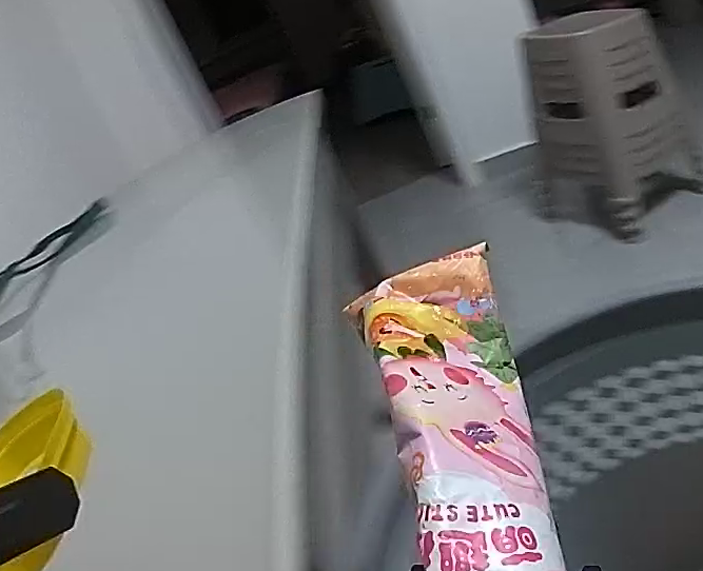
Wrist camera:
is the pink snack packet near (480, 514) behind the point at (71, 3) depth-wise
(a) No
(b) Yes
(a) No
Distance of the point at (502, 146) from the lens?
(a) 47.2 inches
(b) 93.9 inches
(b) 93.9 inches
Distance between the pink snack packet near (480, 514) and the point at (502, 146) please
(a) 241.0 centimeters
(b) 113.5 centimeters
(a) 241.0 centimeters
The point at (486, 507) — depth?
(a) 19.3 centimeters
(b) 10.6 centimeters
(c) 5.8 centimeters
(b) 10.6 centimeters
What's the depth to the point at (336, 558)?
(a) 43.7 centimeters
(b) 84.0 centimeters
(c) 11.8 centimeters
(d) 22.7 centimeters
(d) 22.7 centimeters
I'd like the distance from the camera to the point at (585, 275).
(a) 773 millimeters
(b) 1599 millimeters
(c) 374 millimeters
(b) 1599 millimeters
